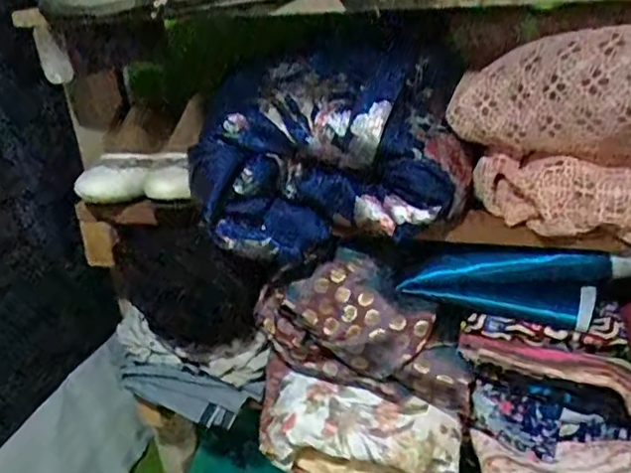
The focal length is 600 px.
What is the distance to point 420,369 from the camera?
60.1cm

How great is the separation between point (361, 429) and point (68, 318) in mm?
413

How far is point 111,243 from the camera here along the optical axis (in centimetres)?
70.6

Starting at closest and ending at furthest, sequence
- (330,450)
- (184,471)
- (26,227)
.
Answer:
(330,450)
(26,227)
(184,471)

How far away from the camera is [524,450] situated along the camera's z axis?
2.013 feet

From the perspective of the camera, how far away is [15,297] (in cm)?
72.1

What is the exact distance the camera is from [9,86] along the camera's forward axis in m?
0.687

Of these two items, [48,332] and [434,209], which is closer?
[434,209]

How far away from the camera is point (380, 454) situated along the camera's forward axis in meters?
0.592

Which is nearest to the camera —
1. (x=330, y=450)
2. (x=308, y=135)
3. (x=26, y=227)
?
(x=308, y=135)

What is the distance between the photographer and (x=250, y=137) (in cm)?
55.3

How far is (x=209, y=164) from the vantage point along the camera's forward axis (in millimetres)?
564

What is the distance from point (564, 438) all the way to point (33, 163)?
677 millimetres

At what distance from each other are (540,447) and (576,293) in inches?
6.35

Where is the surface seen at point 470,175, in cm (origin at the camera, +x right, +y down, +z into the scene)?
(15.1, -5.9, 58.7)

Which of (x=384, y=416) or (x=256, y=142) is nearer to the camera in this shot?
(x=256, y=142)

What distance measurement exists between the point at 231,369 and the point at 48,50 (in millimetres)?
406

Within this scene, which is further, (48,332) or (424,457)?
(48,332)

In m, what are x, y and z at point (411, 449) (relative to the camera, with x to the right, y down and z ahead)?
(0.094, 0.209, 0.593)

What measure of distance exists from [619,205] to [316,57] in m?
0.308

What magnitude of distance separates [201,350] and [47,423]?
0.308m

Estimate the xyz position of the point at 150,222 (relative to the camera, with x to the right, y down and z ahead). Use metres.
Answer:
(-0.185, -0.016, 0.676)

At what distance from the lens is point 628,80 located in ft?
1.576
